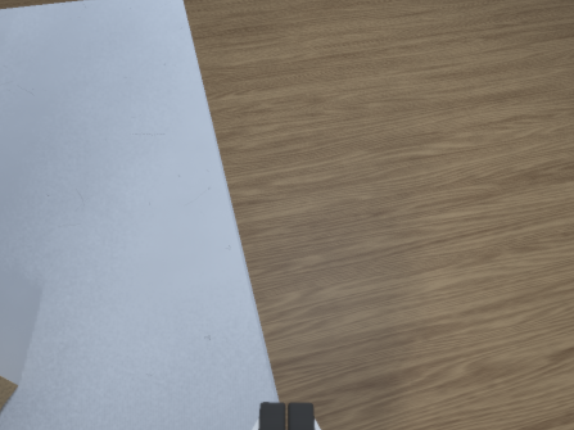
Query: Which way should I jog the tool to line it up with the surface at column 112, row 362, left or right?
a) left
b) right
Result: a)
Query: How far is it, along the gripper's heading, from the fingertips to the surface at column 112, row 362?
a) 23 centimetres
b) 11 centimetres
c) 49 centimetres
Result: b)
